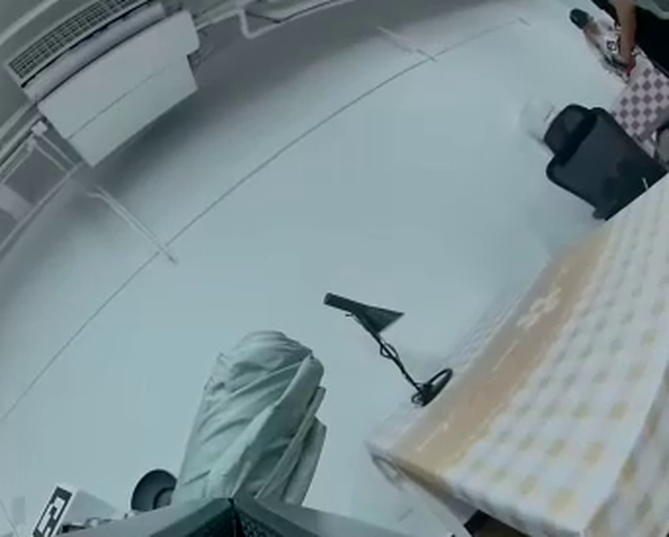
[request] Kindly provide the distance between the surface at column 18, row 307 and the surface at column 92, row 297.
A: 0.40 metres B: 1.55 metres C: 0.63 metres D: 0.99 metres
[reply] C
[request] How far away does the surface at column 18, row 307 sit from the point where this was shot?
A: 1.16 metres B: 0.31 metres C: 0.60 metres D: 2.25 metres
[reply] A
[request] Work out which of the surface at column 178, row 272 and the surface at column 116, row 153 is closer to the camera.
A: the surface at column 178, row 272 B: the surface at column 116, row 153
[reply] A
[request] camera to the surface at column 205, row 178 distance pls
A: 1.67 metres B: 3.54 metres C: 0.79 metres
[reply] A
